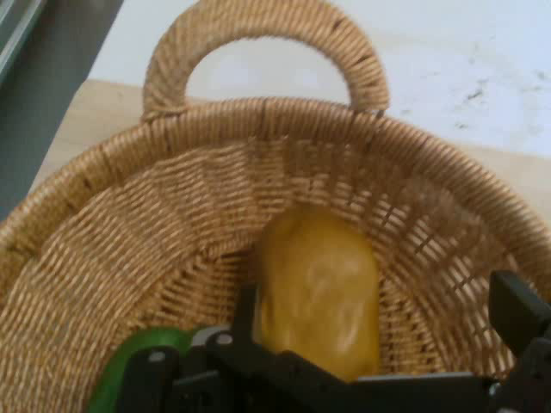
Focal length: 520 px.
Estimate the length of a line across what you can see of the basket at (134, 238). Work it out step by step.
Physical size ≈ 19.9 cm
Opposite edges: (8, 216), (494, 176)
Size in pixels = √((494 - 8)² + (216 - 176)²) = 488 px
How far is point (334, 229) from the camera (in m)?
0.229
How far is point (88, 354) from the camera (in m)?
0.246
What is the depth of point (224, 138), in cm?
24.2
